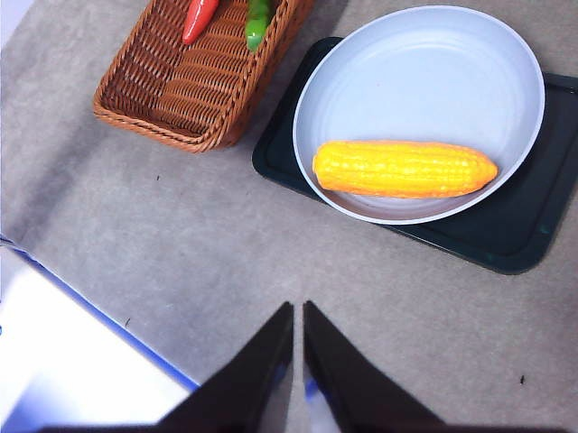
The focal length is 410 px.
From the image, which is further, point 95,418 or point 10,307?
point 10,307

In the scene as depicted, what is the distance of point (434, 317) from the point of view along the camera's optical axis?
0.987 ft

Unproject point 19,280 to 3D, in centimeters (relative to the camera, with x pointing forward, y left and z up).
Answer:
(48.8, 33.0, -7.9)

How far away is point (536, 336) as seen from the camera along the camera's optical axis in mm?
273

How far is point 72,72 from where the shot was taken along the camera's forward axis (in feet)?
1.942

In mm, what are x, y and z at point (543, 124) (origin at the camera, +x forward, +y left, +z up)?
(312, -189, 70)

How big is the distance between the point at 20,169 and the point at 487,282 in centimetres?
59.4

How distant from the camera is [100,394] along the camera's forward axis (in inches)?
15.40

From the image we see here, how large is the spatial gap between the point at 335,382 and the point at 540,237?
0.266 meters

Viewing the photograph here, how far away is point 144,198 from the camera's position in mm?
455

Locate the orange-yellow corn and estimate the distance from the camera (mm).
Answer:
(403, 169), 301 mm

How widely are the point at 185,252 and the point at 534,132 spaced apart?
0.318m

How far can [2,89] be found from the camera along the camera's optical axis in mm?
655

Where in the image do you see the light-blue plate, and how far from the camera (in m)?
(424, 72), 0.362 m

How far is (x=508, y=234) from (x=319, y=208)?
15.2 centimetres

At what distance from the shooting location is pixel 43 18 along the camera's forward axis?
0.678 meters

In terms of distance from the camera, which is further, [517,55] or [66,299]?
[66,299]

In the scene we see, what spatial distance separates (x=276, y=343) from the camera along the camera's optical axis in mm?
92

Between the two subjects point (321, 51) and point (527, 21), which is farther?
point (321, 51)

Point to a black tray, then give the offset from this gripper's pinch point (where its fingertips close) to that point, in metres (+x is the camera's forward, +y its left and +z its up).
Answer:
(506, 234), offset (0.173, -0.151, 0.015)

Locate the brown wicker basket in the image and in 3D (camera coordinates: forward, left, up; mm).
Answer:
[181, 99], at (471, 132, 134)
